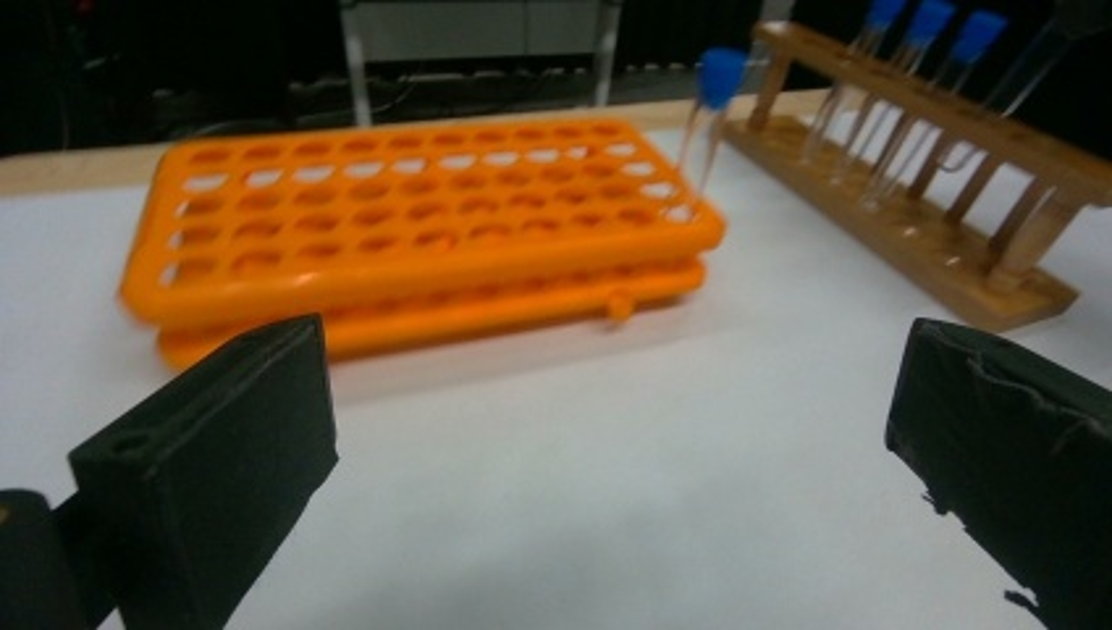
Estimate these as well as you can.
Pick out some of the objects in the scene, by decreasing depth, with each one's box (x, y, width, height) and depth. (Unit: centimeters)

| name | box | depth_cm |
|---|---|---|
| test tube with blue cap | [800, 0, 105, 163] | 34.1 |
| test tube with blue cap | [831, 0, 124, 181] | 31.2 |
| wooden test tube rack | [726, 24, 386, 307] | 29.5 |
| test tube with blue cap | [863, 10, 144, 197] | 28.7 |
| orange plastic test tube rack | [121, 118, 603, 250] | 23.6 |
| test tube with blue cap | [677, 47, 70, 166] | 21.7 |

